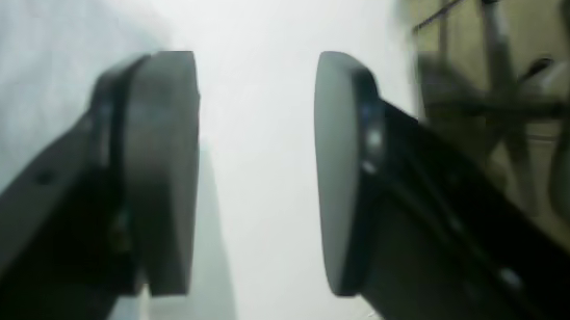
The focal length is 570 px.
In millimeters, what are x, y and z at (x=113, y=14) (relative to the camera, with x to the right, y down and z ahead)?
(-58, -50, 190)

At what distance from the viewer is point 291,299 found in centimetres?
24.2

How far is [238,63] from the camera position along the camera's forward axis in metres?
0.22

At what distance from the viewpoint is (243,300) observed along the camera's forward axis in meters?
0.23

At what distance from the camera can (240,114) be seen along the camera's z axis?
22.1 centimetres

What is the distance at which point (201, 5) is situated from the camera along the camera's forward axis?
20.7 centimetres

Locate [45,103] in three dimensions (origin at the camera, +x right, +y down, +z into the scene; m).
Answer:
(-0.076, -0.018, 0.181)

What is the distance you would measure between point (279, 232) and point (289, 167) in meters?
0.03

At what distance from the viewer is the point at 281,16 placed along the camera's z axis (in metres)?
0.23

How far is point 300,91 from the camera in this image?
0.767 feet

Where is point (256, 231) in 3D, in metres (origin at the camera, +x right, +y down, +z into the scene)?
(-0.011, 0.028, 0.230)

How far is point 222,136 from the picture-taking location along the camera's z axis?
217mm

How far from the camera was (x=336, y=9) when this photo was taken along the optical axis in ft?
0.78

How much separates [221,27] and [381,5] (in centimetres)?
7.7

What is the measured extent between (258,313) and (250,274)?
0.02 meters
